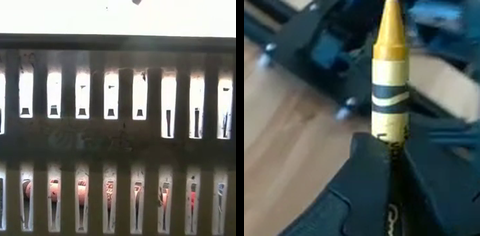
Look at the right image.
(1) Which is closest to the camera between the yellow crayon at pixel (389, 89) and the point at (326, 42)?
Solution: the yellow crayon at pixel (389, 89)
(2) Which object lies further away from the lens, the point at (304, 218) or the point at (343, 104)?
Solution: the point at (343, 104)
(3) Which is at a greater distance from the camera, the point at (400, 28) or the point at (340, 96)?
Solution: the point at (340, 96)
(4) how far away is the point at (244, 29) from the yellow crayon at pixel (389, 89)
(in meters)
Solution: 0.449 metres
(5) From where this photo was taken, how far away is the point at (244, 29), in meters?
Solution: 0.512 metres
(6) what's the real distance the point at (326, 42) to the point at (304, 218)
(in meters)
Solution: 0.422 metres
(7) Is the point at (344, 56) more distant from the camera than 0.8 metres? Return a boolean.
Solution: false
